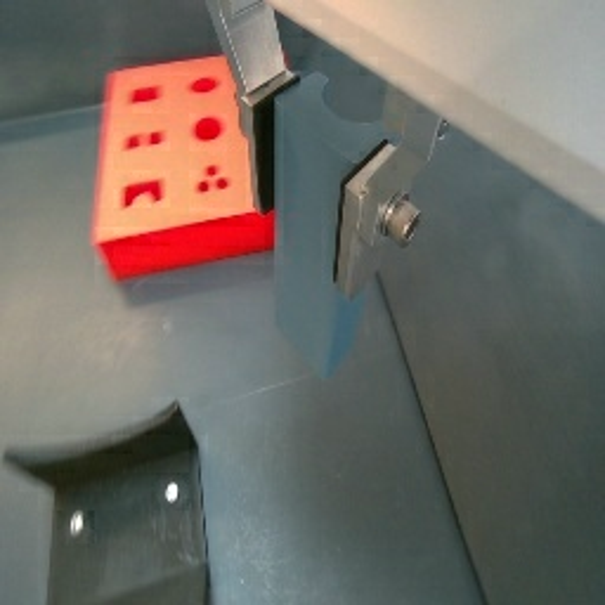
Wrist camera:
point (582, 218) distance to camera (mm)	274
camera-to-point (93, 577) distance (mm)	280
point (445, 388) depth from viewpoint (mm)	328
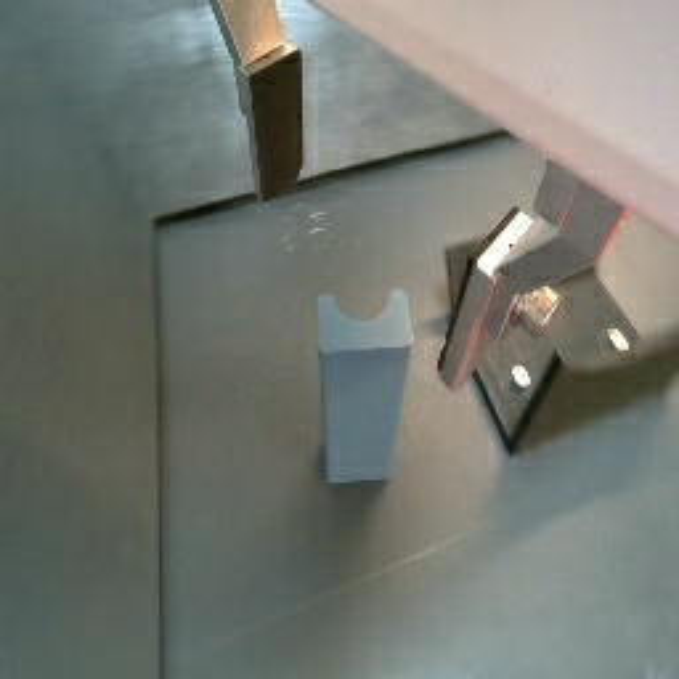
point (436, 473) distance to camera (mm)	248
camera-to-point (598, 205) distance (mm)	80
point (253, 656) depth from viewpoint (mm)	205
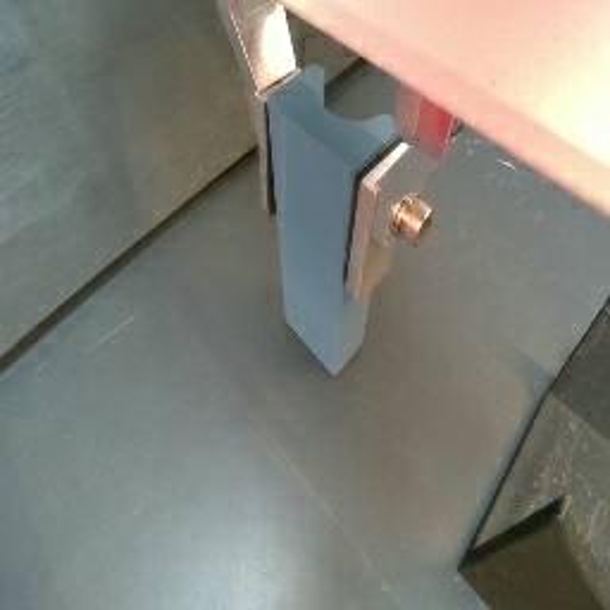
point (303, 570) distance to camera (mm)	152
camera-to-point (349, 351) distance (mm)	180
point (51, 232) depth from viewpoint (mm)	201
